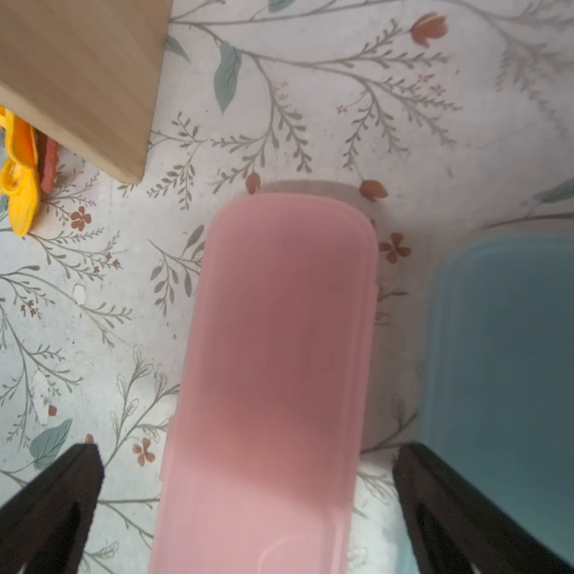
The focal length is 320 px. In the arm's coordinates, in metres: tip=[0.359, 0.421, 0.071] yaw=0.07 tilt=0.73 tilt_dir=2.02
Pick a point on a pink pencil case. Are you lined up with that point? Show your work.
Pink pencil case: pixel (266, 425)
Going straight down, the gripper lands at: (285, 428)
Gap right in the image ≈ -0.009 m
Gap up in the image ≈ 0.001 m
Image right, in the arm's axes = (cos(yaw), sin(yaw)) = (cos(0.07), sin(0.07)) = (0.998, 0.070)
Image up, in the arm's axes = (-sin(yaw), cos(yaw)) = (-0.070, 0.998)
Move = gap right · image right + gap up · image up = -0.009 · (0.998, 0.070) + 0.001 · (-0.070, 0.998) = (-0.009, 0.000) m
Goal = tip + move = (0.359, 0.421) + (-0.009, 0.000) = (0.350, 0.421) m
Distance to move = √((-0.009)² + 0.000²) = 0.009 m
Lined up (within 0.02 m)? 0.009 < 0.02, so yes
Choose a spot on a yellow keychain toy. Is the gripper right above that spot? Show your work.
Yellow keychain toy: pixel (17, 182)
Going straight down, the gripper lands at: (285, 428)
Gap right in the image ≈ -0.164 m
Gap up in the image ≈ 0.126 m
Image right, in the arm's axes = (cos(yaw), sin(yaw)) = (cos(0.07), sin(0.07)) = (0.998, 0.070)
Image up, in the arm's axes = (-sin(yaw), cos(yaw)) = (-0.070, 0.998)
Move = gap right · image right + gap up · image up = -0.164 · (0.998, 0.070) + 0.126 · (-0.070, 0.998) = (-0.172, 0.114) m
Goal = tip + move = (0.359, 0.421) + (-0.172, 0.114) = (0.187, 0.535) m
Distance to move = √((-0.172)² + 0.114²) = 0.206 m
Lined up (within 0.02 m)? 0.206 ≥ 0.02, so no
